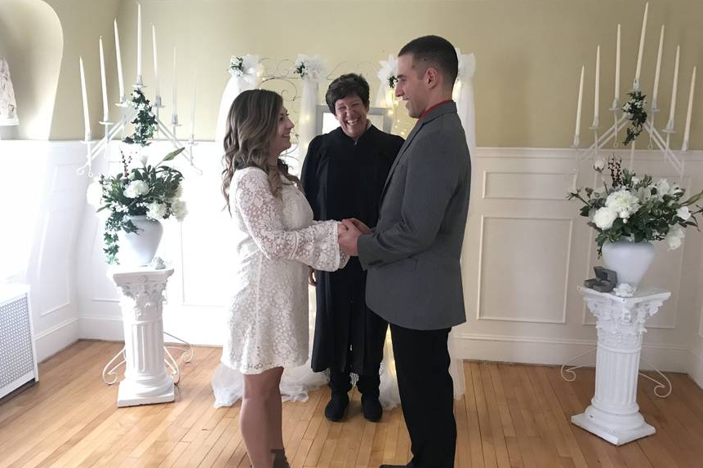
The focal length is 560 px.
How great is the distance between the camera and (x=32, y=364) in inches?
132

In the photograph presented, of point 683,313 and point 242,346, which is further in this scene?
point 683,313

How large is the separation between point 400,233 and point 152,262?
1778 millimetres

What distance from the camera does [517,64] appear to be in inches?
137

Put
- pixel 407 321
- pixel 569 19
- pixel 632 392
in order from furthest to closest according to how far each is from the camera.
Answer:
1. pixel 569 19
2. pixel 632 392
3. pixel 407 321

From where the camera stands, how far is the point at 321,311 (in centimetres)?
294

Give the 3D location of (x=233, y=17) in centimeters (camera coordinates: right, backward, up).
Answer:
(-78, -369, 143)

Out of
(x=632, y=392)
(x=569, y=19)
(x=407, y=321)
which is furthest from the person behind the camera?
(x=569, y=19)

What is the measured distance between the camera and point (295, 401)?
3.21m

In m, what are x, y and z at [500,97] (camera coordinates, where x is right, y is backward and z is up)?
(0.95, -3.54, 0.87)

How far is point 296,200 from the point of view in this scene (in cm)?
209

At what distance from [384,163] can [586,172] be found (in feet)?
4.92

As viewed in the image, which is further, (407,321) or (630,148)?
(630,148)

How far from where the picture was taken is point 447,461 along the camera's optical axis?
218cm

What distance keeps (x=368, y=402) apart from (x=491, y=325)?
1170mm

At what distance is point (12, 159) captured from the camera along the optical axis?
11.1 ft

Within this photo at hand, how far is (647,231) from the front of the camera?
107 inches

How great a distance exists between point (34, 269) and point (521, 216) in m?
3.17

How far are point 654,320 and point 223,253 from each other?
114 inches

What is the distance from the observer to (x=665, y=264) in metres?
3.54

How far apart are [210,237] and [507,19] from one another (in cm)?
243

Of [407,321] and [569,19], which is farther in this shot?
[569,19]

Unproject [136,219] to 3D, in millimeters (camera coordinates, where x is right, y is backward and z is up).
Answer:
(-1145, -3002, 77)
